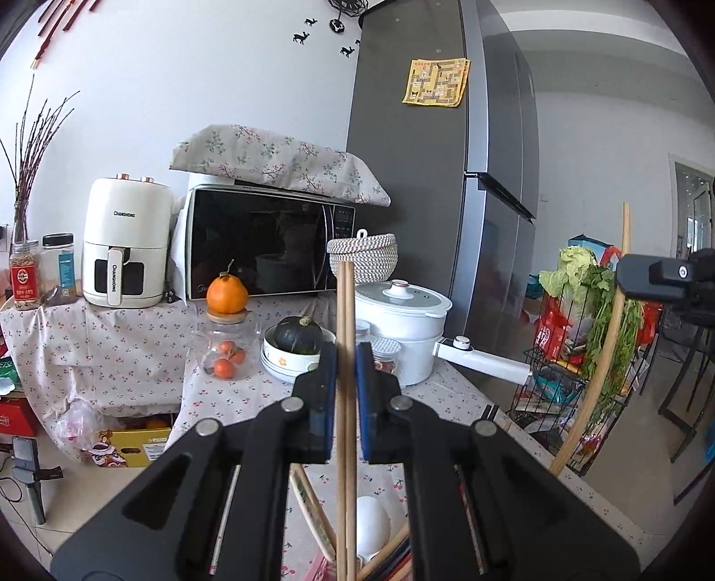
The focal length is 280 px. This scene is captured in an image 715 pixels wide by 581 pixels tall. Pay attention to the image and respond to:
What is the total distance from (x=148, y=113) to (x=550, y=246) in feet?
10.465

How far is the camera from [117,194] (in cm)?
41.3

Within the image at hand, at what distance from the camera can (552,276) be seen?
0.426 m

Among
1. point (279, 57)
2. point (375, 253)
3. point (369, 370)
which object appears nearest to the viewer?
point (369, 370)

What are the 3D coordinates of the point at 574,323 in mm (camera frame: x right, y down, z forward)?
(469, 86, 412)

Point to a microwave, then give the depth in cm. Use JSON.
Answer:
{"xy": [268, 242], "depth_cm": 62.9}

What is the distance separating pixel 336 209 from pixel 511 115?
755 mm

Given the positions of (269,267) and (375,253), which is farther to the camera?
(269,267)

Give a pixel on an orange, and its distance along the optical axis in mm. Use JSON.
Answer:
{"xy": [227, 295], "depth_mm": 462}

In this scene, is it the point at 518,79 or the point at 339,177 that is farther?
the point at 518,79

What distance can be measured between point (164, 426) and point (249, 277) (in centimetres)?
46.6

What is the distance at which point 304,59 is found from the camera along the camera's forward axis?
846mm

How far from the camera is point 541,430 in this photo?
446 mm

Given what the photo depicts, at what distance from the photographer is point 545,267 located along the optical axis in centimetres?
228.4

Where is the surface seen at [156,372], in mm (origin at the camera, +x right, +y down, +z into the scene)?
(-446, 216, 510)

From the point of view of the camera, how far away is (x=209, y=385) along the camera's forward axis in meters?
0.438

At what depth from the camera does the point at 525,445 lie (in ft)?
1.081

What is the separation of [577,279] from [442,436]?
0.520 metres

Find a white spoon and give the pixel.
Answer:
(372, 523)

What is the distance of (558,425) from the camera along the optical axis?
39.8cm
